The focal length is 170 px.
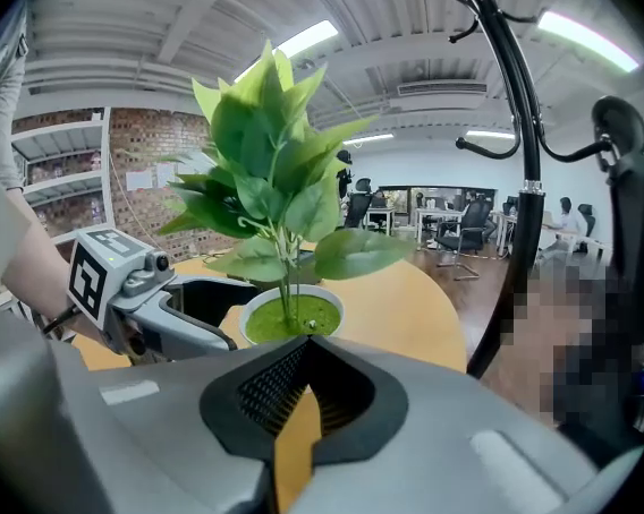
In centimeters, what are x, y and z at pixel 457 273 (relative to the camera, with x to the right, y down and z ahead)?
(190.2, 23.6, 212.1)

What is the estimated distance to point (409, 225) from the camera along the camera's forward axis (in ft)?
17.131

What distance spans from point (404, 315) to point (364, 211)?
217.5cm

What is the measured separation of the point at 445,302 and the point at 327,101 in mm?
4012

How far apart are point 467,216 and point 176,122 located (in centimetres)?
409.2

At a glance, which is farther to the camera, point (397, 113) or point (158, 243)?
point (397, 113)

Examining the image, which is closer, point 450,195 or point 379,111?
point 379,111

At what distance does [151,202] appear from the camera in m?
1.449

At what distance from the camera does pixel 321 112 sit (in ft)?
10.480

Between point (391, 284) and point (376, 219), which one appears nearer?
point (391, 284)

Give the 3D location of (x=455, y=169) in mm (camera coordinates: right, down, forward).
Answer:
(3714, -2375, 3868)

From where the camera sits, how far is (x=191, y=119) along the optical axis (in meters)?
1.595

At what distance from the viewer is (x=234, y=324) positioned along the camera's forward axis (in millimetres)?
303

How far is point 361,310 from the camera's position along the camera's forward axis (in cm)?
33.2

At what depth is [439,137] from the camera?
3666 mm

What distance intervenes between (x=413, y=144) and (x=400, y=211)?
2034 millimetres

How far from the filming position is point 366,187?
2.180 metres
